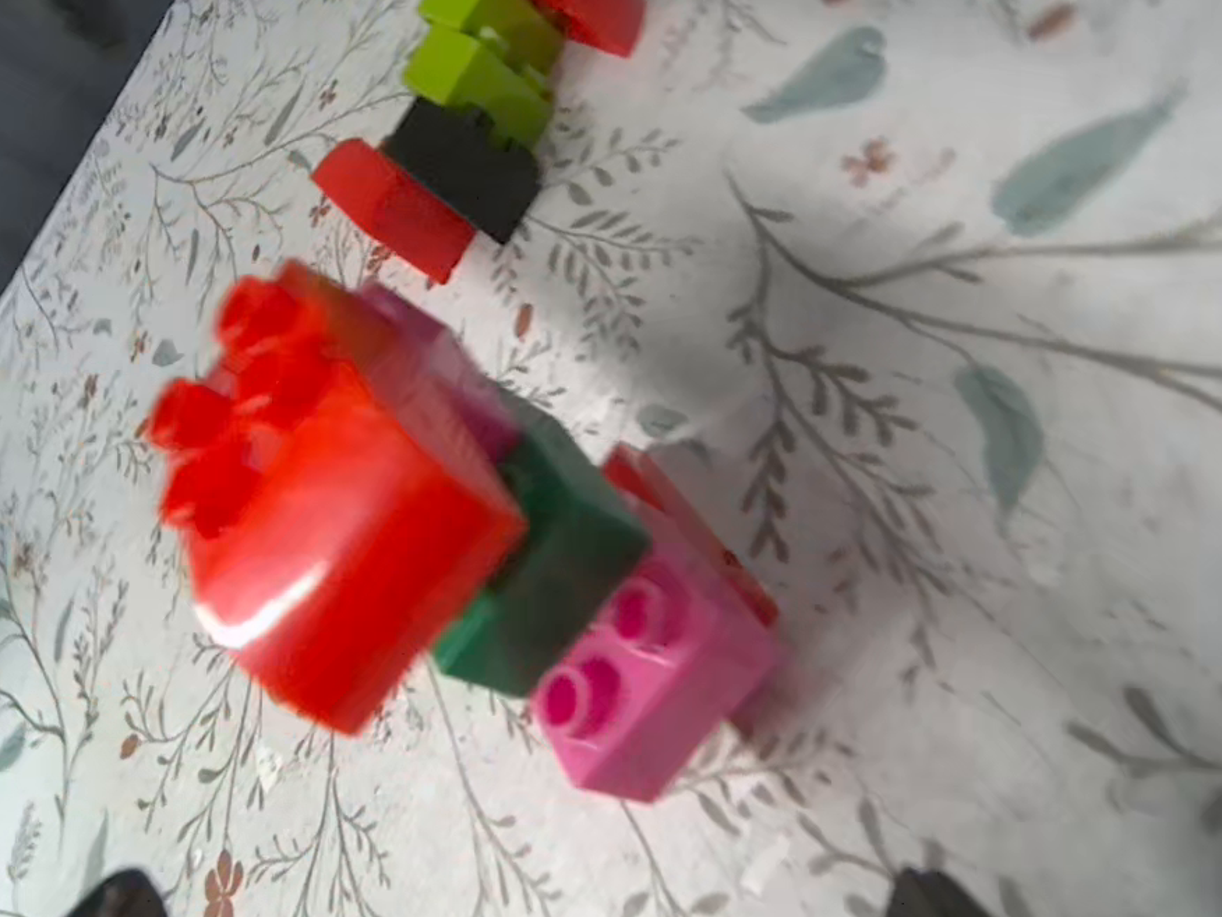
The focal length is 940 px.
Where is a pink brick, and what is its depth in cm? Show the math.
Location: (673, 656)
Endpoints: (555, 748), (717, 573)
Apparent size = √((717 − 555)² + (748 − 573)²) = 238 px
Real size ≈ 3.3 cm
Distance from the camera = focal length × real size / apparent size = 940 × 3.3 / 238 = 13.0 cm
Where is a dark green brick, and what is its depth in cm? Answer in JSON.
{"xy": [541, 598], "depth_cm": 13.0}
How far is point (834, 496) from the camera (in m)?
0.168
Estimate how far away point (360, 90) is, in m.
0.369
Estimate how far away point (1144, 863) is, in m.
0.120
